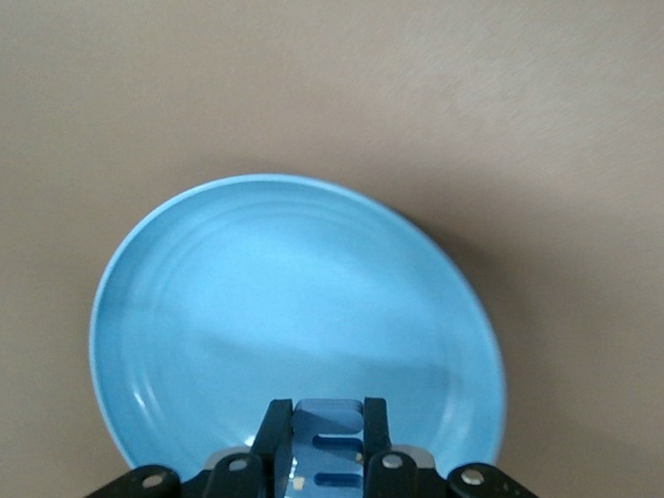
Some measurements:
### Give the pixel coordinates of a round blue plate. Not visible? Then just say 'null'.
(x=293, y=317)

### How far is the point at (x=213, y=227) away from the point at (x=615, y=330) in metres?
0.187m

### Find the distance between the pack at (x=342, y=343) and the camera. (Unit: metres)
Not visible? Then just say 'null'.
null

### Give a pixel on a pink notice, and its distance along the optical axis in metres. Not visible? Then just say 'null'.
null

### Compute the depth of the point at (x=558, y=111) in camera coordinates. (Unit: metres)
0.187m

